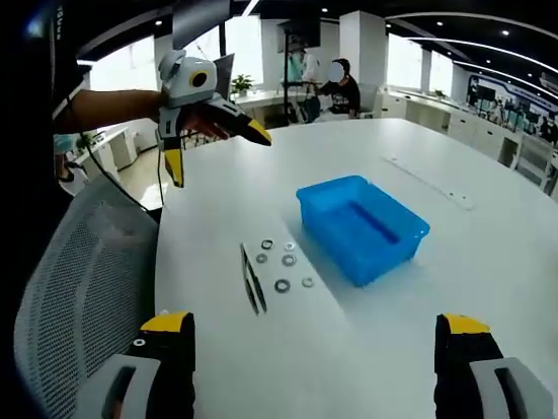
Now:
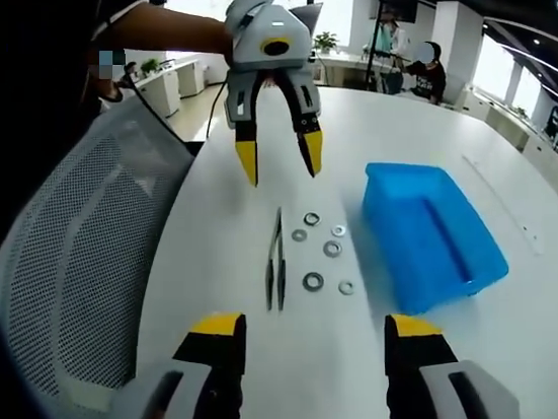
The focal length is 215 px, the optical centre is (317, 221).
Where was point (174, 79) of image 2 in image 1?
[108, 151]
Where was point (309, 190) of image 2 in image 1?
[258, 224]
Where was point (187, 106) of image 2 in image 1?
[127, 177]
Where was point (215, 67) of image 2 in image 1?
[144, 132]
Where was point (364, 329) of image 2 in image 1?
[330, 306]
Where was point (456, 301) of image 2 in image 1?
[398, 267]
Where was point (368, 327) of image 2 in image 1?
[332, 305]
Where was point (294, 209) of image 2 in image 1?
[252, 241]
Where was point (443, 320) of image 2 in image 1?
[391, 282]
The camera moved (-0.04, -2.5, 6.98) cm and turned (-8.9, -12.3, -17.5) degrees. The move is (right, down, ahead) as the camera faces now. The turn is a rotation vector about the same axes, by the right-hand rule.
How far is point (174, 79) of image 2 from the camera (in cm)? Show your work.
In image 1: (108, 151)
Lens distortion: too large to triangulate
Depth ~ 224.4 cm
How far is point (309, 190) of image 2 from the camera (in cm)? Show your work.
In image 1: (258, 224)
Lens distortion: small
With the camera's turn undone = (258, 224) rotated by (8.9, 12.3, 17.5) degrees = (311, 181)
Parallax in y = 181 - 190 = -9 px, too small to triangulate
Depth ~ 27.7 cm
